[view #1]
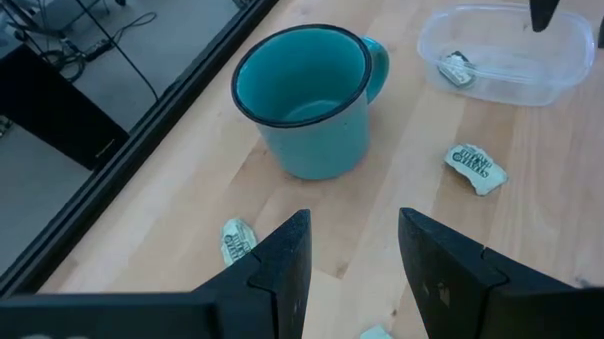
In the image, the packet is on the right.
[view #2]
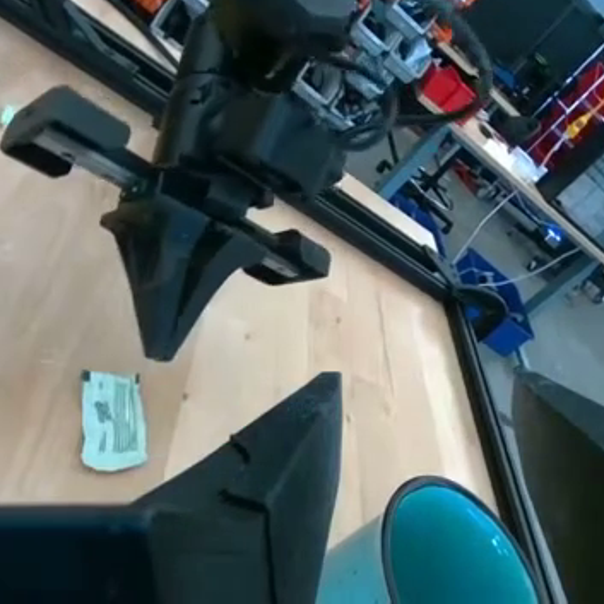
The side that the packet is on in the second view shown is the left.
